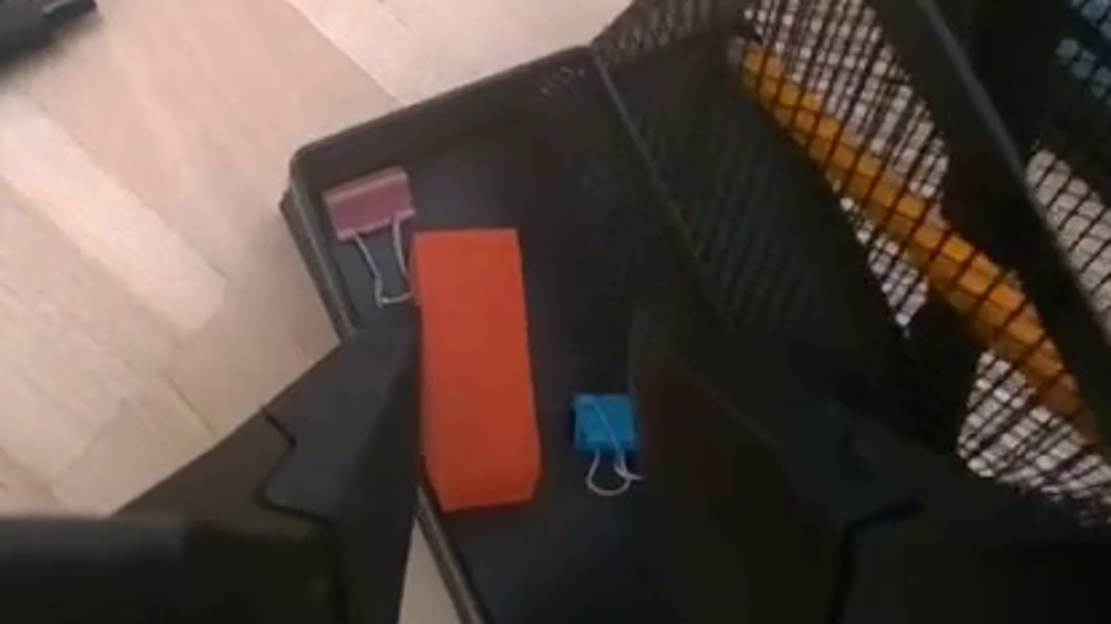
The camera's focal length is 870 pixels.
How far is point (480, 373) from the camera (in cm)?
15.2
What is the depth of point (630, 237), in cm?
15.4
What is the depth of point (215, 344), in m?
0.156
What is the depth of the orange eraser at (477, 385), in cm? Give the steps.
Physical span: about 4.8 cm
Opposite edges: (468, 228), (485, 506)
Span in the image = sqrt((485 - 468)^2 + (506 - 228)^2) = 279 px
Depth = focal length * physical span / span in the image = 870 * 4.8 / 279 = 15.0 cm
